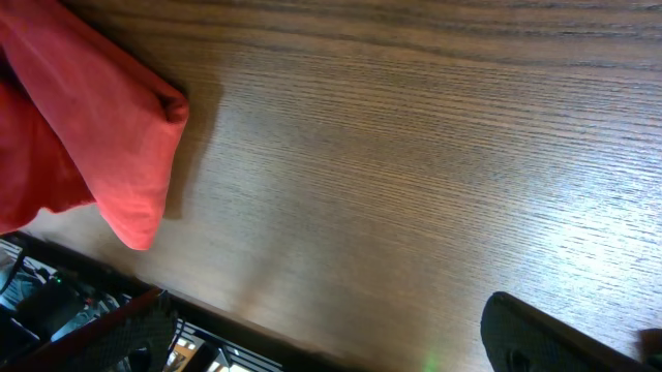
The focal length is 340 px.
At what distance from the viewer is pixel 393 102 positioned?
0.17 meters

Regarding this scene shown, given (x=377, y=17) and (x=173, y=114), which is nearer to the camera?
(x=377, y=17)

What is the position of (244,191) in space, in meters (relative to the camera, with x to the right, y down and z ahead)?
(-0.063, 0.005, 0.252)

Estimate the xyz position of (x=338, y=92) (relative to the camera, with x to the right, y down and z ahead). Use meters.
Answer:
(0.006, -0.048, 0.175)

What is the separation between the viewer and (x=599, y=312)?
0.18 m

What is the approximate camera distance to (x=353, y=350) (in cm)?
31.8

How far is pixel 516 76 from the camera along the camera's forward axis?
138mm

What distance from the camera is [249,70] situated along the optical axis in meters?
0.19

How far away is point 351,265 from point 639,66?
0.19m

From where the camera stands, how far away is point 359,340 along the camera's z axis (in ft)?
0.99

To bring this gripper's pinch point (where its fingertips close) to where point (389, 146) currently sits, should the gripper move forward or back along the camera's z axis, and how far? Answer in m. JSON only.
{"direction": "forward", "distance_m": 0.086}

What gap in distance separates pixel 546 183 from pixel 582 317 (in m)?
0.10

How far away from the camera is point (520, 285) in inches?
7.74

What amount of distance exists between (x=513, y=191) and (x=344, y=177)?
0.299ft

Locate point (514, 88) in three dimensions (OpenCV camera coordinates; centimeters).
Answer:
(7.9, -4.1, 14.1)

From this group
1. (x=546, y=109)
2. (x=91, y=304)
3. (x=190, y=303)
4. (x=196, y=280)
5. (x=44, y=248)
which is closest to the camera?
(x=546, y=109)

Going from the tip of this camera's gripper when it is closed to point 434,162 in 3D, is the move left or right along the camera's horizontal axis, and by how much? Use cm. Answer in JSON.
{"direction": "right", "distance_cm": 5.6}

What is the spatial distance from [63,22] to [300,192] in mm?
183

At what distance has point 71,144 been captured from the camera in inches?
9.53

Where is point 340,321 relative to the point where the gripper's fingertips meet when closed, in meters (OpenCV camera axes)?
(0.012, 0.087, 0.204)

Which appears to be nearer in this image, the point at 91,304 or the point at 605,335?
the point at 605,335

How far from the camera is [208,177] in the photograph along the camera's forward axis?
0.26 meters

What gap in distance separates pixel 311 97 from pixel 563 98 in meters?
0.12

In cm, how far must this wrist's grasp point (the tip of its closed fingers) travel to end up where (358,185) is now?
11.6

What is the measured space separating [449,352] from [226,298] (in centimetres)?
23.3

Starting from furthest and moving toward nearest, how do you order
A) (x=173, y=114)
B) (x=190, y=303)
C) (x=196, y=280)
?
1. (x=190, y=303)
2. (x=196, y=280)
3. (x=173, y=114)

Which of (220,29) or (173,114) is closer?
(220,29)
